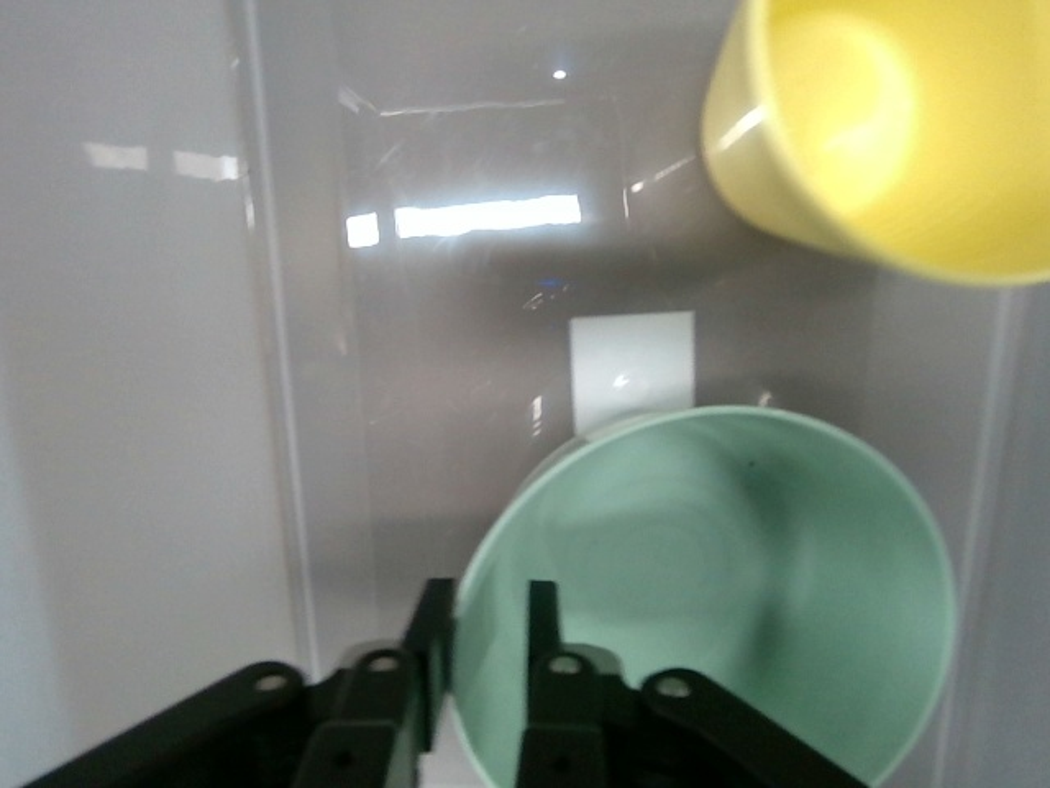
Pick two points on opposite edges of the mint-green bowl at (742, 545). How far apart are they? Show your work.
Physical size: about 11.2 cm
Edges: (460, 598), (953, 594)
Apparent size = sqrt((953 - 460)^2 + (598 - 594)^2) = 493 px
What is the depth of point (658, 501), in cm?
18.6
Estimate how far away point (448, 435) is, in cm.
19.4
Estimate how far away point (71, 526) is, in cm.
20.3
